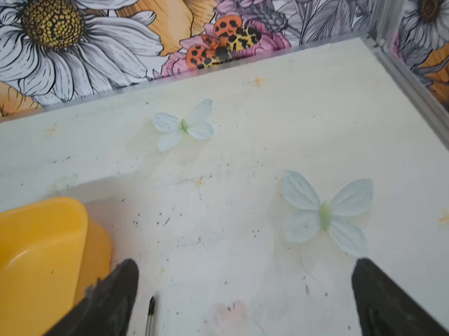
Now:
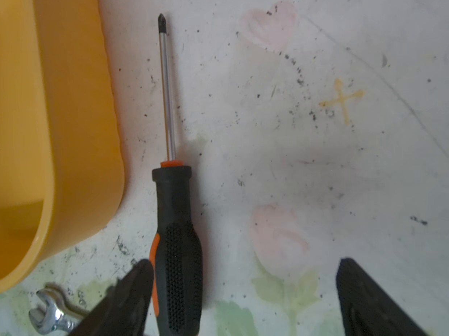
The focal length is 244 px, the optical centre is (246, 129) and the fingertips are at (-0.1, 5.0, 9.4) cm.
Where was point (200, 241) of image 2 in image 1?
out of view
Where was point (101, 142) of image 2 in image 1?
out of view
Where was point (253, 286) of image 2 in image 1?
out of view
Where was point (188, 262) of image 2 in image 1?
out of view
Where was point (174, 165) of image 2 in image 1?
out of view
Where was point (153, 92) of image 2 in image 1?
out of view
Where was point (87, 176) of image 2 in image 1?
out of view
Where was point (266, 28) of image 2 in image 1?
[226, 322]
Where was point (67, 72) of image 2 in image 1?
out of view
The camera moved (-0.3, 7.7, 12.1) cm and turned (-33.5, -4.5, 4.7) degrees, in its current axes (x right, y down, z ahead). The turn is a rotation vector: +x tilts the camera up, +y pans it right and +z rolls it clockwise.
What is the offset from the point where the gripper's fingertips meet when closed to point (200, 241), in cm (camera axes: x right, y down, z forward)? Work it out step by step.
Match in image 1: out of view, so can't triangulate
Depth by eye ≈ 16.1 cm
Right of the camera ≈ -3.0 cm
Down from the camera ≈ 6.9 cm
Offset = (right, down, depth) - fingertips = (-3.0, 6.9, 16.1) - (-0.1, 5.0, 9.4) = (-2.9, 1.9, 6.7) cm
Between the fingers? no
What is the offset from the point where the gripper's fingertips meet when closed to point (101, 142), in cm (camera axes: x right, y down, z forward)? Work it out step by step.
Match in image 1: out of view, so can't triangulate
Depth by eye ≈ 15.1 cm
Right of the camera = (x - centre x) * depth / focal length = (101 - 246) * 15.1 / 244 = -9.0 cm
Down from the camera = (y - centre y) * depth / focal length = (142 - 129) * 15.1 / 244 = 0.8 cm
Offset = (right, down, depth) - fingertips = (-9.0, 0.8, 15.1) - (-0.1, 5.0, 9.4) = (-8.9, -4.2, 5.7) cm
Between the fingers? no
